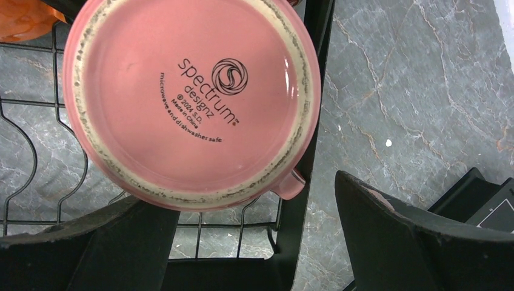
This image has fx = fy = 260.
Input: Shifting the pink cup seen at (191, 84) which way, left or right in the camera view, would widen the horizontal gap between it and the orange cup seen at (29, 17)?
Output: right
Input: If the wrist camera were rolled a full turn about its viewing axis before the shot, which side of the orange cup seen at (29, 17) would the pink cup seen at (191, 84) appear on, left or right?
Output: right
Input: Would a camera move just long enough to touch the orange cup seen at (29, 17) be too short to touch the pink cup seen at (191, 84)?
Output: no
